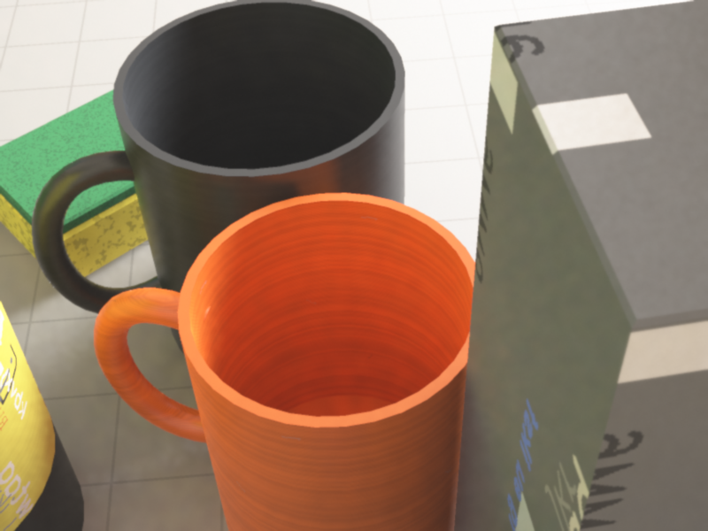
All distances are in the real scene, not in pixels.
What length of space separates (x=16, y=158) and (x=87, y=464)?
133mm

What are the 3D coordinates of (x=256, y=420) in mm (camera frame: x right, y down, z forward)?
(-23, 37, 246)

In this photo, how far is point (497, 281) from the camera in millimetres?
206

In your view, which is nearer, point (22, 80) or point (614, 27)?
point (614, 27)

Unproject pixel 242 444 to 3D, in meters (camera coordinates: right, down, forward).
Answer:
(-0.028, 0.045, 0.259)

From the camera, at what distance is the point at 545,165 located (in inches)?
6.36

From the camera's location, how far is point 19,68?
1.669 feet

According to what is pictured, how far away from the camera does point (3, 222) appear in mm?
429

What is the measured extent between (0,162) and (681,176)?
12.68 inches

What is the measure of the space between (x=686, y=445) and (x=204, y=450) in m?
0.224

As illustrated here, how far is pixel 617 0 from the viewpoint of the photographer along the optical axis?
0.533m

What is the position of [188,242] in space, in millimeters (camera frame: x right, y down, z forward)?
(-52, -7, 320)

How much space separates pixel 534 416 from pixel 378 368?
0.158 meters

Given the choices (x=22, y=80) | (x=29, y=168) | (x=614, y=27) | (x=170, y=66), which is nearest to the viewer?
(x=614, y=27)

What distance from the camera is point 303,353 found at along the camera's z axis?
1.119ft

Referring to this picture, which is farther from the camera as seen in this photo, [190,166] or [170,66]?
[170,66]

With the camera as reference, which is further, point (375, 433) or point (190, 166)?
point (190, 166)

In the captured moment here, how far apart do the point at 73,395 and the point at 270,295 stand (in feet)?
0.338

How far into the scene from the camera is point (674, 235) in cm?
14.3

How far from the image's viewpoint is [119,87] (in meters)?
0.322

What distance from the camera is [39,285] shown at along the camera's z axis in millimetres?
409

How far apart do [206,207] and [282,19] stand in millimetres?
89

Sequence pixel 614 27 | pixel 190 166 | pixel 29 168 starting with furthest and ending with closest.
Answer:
pixel 29 168 → pixel 190 166 → pixel 614 27
